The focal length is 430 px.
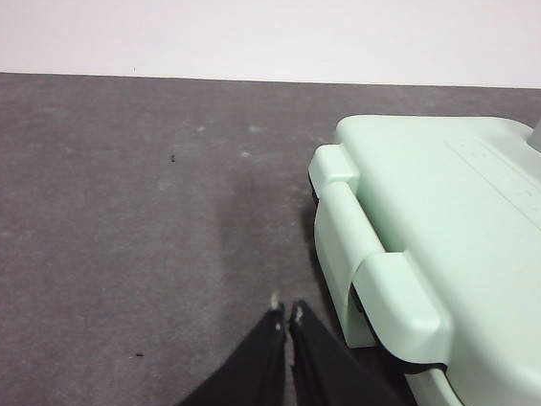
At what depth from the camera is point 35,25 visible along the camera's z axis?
60.9 cm

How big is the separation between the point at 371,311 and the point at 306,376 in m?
0.110

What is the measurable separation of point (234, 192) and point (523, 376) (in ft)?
0.947

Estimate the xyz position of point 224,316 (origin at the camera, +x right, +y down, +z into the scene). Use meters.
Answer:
(-0.029, 0.071, 0.273)

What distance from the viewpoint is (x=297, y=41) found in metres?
0.676

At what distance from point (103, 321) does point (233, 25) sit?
0.509 meters

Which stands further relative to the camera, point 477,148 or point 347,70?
point 347,70

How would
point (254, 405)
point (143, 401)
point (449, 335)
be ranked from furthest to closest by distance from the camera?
point (143, 401) → point (449, 335) → point (254, 405)

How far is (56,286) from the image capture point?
0.287 metres

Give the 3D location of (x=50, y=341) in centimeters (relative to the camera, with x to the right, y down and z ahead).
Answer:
(-12.4, 7.8, 25.0)

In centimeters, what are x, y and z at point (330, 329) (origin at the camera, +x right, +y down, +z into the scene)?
(3.8, 7.9, 26.9)

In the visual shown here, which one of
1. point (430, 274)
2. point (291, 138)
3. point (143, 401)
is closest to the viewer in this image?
point (430, 274)

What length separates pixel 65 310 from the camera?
270 millimetres

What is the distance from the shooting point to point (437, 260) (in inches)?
7.72

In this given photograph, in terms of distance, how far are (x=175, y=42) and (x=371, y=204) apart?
49.8 cm

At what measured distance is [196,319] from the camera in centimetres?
26.9

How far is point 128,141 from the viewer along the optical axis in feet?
1.566

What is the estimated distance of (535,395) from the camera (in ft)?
0.474

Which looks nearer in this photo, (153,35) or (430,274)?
(430,274)

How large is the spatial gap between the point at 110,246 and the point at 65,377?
111mm

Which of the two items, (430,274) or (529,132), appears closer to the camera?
(430,274)

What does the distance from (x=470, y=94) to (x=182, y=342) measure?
634mm

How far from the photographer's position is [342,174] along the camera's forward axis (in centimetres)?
28.0
